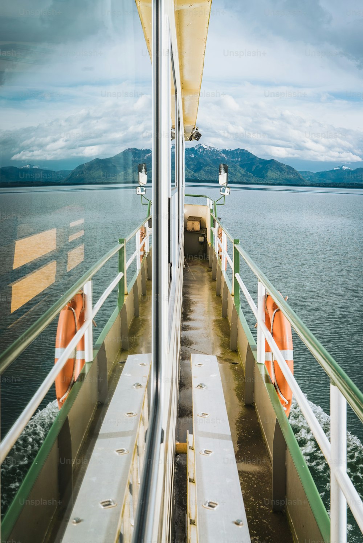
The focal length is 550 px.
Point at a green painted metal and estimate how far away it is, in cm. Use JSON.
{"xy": [235, 272], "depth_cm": 449.3}
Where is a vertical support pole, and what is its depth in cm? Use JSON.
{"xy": [261, 319], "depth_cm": 327.5}
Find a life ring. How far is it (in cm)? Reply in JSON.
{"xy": [285, 349], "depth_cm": 338.9}
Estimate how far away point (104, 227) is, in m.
1.967
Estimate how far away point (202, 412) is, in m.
3.041
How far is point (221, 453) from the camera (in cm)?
273.3
